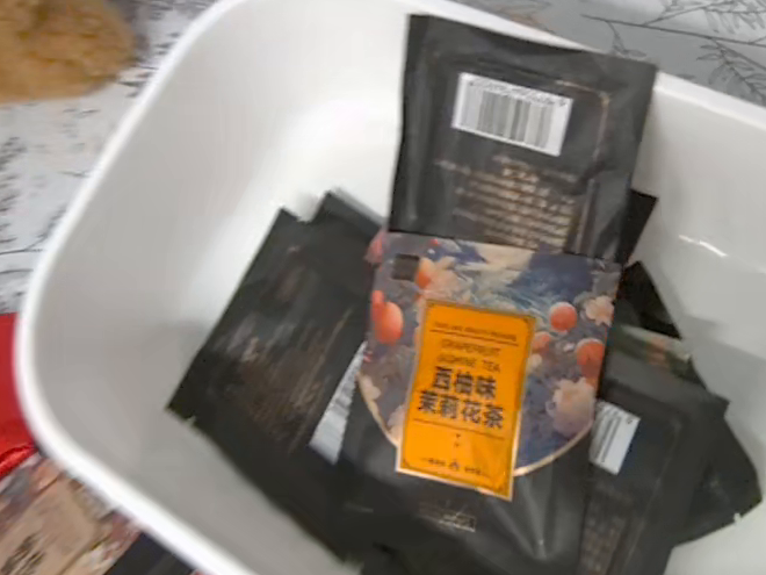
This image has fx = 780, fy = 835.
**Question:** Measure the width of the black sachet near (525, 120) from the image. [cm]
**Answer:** 7.3 cm

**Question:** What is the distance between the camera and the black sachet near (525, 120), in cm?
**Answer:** 23.1 cm

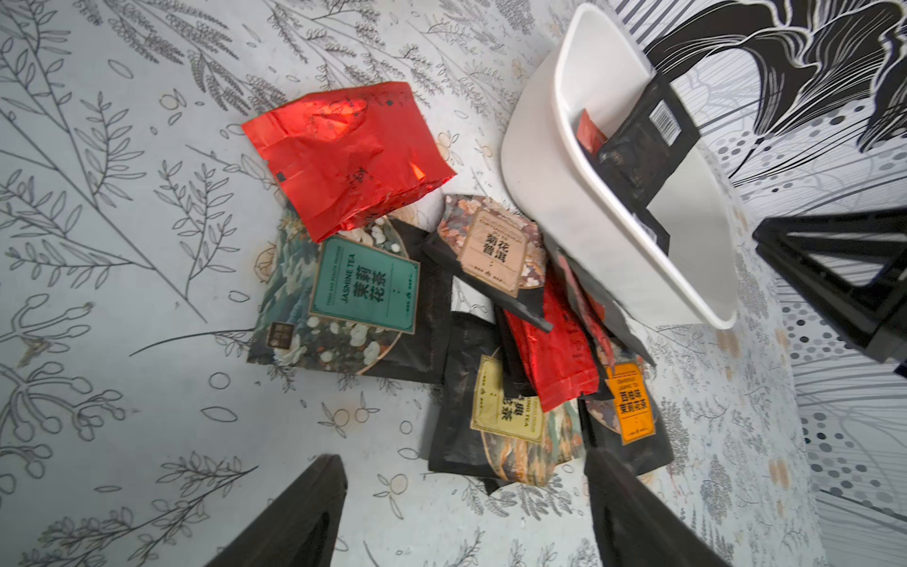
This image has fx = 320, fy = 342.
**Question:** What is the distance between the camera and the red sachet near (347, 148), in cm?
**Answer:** 14.6 cm

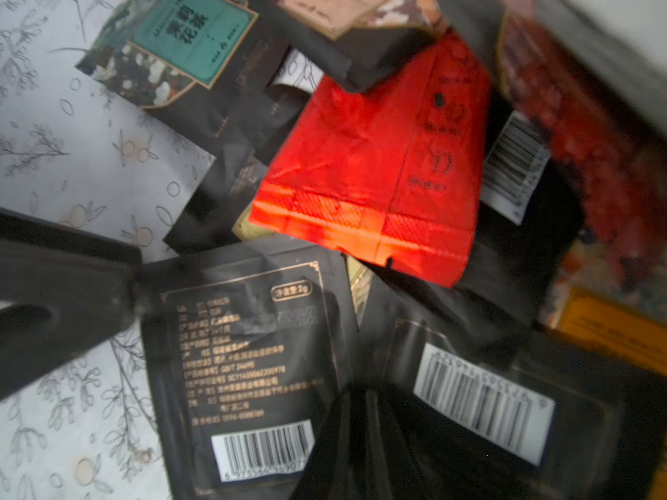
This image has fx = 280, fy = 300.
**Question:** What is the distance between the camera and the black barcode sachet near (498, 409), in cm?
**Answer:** 7.7 cm

